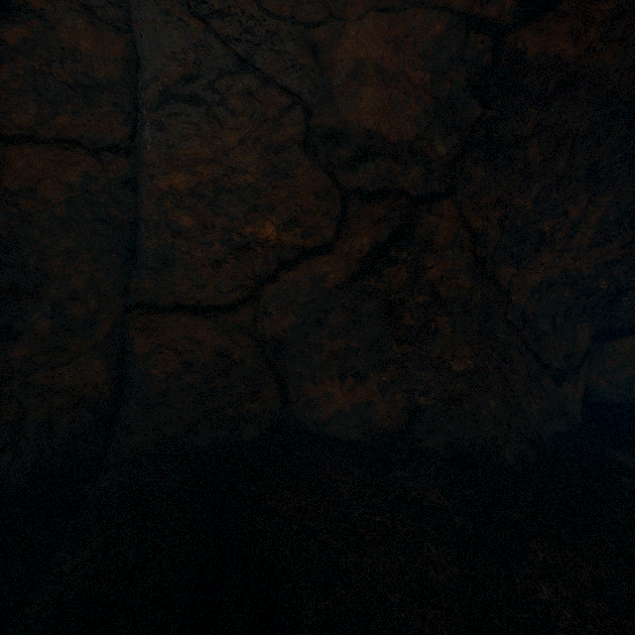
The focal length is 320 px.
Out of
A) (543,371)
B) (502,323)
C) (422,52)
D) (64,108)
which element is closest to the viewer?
(64,108)

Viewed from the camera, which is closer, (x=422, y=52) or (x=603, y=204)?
(x=422, y=52)

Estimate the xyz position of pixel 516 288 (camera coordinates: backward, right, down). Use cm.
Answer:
(-395, 248, -36)

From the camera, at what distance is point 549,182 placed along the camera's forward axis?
357cm

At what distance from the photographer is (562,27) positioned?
9.11ft

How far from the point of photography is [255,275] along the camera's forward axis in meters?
2.94

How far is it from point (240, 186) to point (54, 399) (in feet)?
7.23

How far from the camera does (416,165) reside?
3207 mm

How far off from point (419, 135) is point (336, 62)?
3.36 feet

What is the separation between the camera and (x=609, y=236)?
13.6 feet

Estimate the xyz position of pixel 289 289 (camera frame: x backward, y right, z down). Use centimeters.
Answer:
(-308, -27, -27)

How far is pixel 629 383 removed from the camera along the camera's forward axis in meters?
4.75

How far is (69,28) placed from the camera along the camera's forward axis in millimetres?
2314

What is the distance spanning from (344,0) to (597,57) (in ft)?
7.69

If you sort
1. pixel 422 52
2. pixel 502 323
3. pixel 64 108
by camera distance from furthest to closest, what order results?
pixel 502 323 > pixel 422 52 > pixel 64 108

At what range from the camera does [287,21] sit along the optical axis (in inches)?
97.7

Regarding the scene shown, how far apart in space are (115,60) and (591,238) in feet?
17.7

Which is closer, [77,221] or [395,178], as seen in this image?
[77,221]

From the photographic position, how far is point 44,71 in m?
2.33

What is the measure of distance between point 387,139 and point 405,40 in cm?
77

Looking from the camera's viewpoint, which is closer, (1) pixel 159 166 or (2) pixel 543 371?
(1) pixel 159 166

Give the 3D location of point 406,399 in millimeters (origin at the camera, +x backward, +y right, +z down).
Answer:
(-3359, 940, 866)

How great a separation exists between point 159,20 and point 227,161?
1051mm
